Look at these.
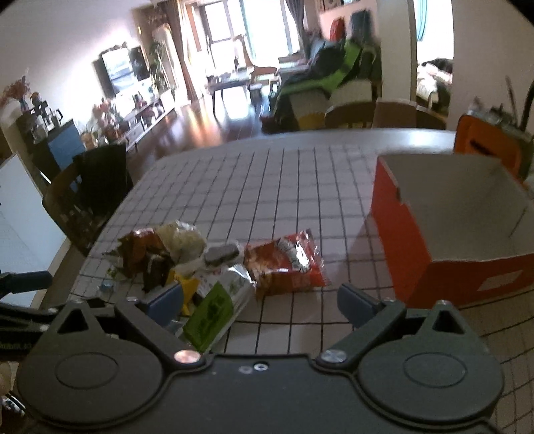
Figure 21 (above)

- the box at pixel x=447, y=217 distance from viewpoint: 0.35 m
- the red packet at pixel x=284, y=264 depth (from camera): 0.32 m
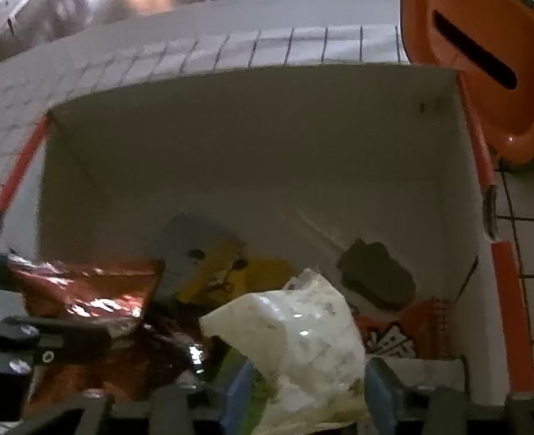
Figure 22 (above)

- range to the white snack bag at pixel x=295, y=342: 0.13 m
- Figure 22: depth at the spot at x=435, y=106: 0.24 m
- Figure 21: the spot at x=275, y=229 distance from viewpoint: 0.42 m
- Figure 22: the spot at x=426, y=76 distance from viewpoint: 0.23 m
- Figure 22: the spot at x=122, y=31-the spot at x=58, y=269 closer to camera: the spot at x=58, y=269
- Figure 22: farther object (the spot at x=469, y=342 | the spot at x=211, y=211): the spot at x=211, y=211
